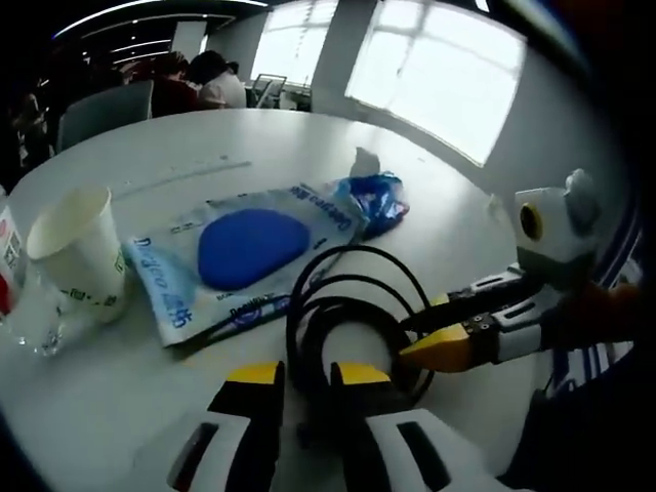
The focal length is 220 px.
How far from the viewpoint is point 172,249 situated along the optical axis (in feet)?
0.54

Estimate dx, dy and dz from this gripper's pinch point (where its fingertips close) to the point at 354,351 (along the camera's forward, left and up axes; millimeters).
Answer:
(23, -28, -17)

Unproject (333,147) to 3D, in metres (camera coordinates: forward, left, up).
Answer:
(0.436, -0.031, 0.248)

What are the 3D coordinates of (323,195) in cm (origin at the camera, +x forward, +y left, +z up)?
(25.8, -0.5, 7.8)

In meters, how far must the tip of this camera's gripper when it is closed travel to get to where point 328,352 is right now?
0.03

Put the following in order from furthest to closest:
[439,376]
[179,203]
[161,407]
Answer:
[179,203] → [439,376] → [161,407]

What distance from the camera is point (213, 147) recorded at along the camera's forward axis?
1.106 feet

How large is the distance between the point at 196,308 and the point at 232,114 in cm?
67.2

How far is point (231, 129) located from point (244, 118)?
0.437 feet

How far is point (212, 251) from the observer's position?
0.550 ft

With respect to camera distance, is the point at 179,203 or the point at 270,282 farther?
the point at 179,203

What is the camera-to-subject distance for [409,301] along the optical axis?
0.632ft

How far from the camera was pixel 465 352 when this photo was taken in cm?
9.3

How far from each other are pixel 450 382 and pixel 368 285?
0.399 ft

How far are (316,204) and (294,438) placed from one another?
225mm

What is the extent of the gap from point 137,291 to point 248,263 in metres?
0.10

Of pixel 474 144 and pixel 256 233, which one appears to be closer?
pixel 256 233

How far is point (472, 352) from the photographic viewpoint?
0.300ft

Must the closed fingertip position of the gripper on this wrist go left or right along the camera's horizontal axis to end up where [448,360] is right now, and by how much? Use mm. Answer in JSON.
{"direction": "right", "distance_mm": 78}

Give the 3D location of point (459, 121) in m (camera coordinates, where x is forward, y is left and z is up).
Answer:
(1.418, -1.326, 1.299)

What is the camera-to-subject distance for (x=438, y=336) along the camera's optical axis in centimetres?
11.1

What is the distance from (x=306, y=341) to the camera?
14.1 centimetres

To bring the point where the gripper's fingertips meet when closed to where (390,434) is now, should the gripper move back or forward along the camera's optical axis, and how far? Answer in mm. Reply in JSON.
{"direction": "back", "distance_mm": 78}

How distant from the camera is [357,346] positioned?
5.90 inches

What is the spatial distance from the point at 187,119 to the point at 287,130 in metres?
0.35

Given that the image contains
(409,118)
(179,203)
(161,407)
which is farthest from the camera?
(409,118)

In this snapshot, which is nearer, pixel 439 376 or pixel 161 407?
pixel 161 407
